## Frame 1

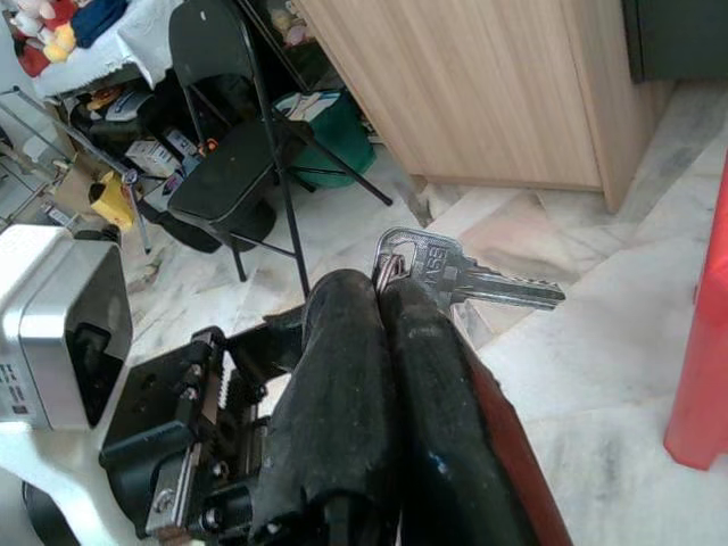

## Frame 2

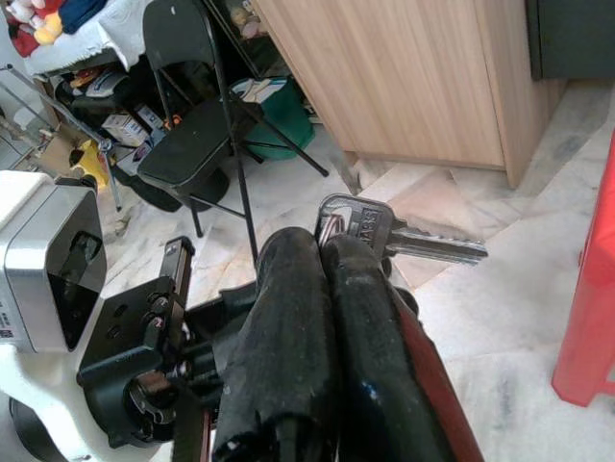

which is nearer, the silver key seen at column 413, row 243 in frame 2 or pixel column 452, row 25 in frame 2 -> the silver key seen at column 413, row 243 in frame 2
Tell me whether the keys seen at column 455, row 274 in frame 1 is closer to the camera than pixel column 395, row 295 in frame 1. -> no
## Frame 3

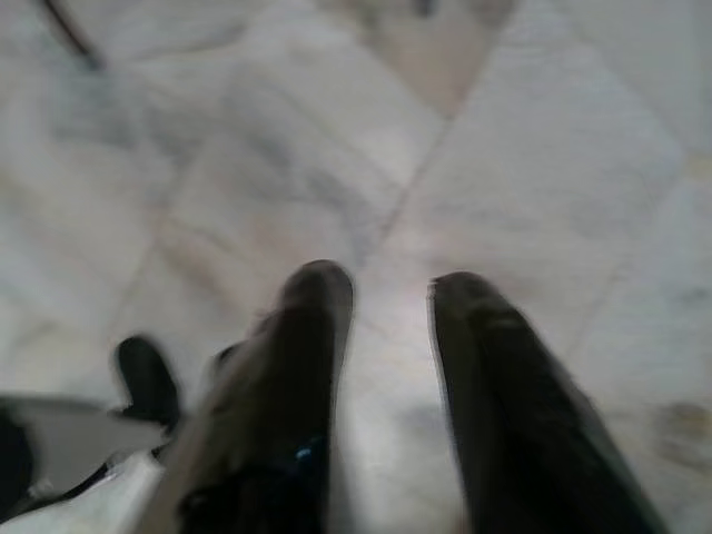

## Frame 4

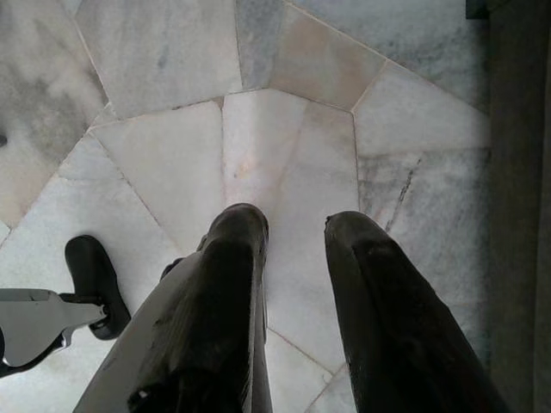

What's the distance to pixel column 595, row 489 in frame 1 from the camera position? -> 0.772 metres
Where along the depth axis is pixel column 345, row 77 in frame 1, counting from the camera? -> 1.160 metres
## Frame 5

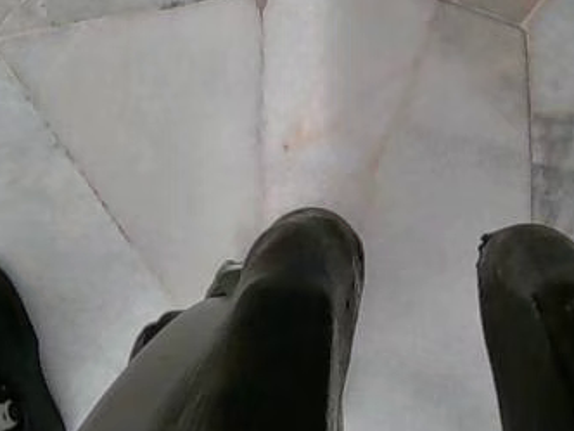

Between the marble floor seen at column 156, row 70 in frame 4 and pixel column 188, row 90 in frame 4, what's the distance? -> 0.069 metres
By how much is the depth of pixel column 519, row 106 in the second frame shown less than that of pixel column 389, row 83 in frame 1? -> 0.144 metres
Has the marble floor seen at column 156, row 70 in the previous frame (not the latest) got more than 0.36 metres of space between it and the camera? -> yes
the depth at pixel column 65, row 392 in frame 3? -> 0.645 metres
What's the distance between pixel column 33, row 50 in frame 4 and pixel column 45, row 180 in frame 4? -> 0.233 metres
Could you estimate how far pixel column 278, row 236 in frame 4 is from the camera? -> 0.651 metres
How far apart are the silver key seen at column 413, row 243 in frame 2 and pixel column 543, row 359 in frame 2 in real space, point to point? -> 0.844 metres
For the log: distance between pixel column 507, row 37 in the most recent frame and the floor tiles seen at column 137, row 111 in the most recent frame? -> 0.343 metres
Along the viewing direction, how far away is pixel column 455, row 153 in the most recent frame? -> 0.632 metres
